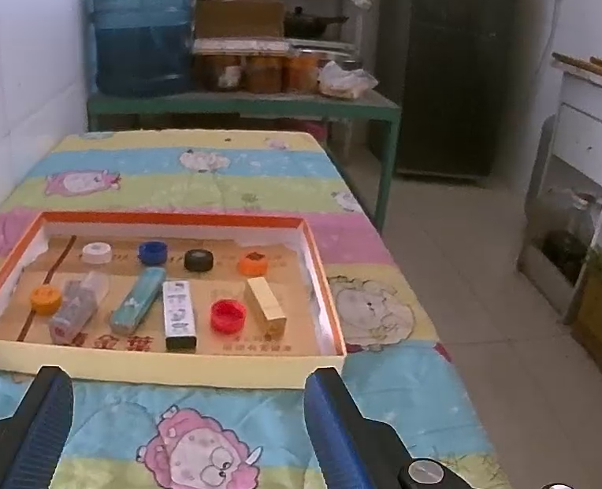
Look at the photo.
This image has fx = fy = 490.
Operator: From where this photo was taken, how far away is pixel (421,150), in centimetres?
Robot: about 227.8 cm
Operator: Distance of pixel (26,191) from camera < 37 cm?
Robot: no
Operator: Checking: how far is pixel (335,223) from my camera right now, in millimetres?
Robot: about 614 mm
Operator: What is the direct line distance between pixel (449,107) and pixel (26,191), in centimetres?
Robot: about 202.8 cm
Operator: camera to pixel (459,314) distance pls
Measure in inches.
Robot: about 55.1 in
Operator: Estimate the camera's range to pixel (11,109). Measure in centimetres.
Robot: about 62.4 cm
